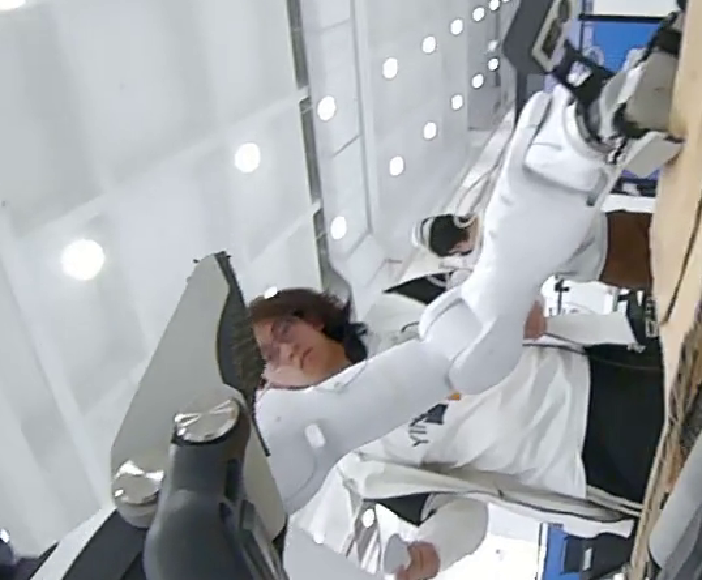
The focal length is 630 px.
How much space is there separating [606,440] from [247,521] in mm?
1110

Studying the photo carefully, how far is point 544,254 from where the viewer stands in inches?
25.70

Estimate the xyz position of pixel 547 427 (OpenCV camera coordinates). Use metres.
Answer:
(0.328, 0.247, 1.094)

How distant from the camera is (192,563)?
78 millimetres

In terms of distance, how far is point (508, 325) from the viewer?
2.364 feet

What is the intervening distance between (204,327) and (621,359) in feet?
3.65

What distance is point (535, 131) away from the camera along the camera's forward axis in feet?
1.89

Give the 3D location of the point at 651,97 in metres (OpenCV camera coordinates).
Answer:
(0.202, -0.135, 0.402)

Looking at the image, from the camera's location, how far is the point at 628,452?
106.5 cm

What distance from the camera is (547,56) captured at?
1.402 ft

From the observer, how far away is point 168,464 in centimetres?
8.9

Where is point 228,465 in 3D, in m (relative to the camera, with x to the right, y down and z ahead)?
(-0.016, 0.022, 0.088)

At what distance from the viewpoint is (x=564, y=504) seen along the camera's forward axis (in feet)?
3.65

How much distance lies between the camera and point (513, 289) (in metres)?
0.69
